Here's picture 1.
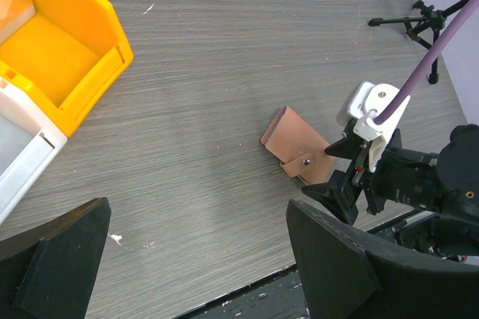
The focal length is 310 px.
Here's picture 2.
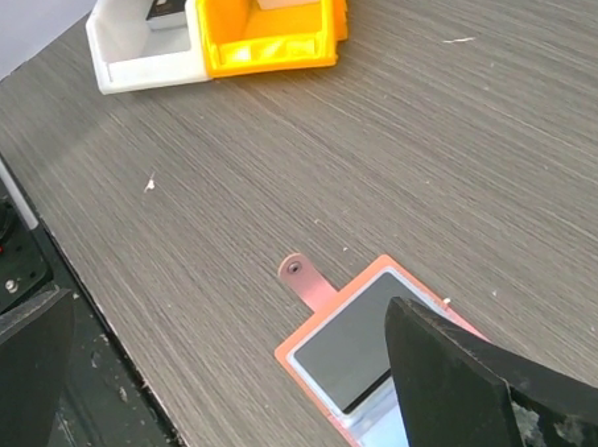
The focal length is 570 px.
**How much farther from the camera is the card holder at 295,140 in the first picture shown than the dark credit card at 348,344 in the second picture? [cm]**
6.8 cm.

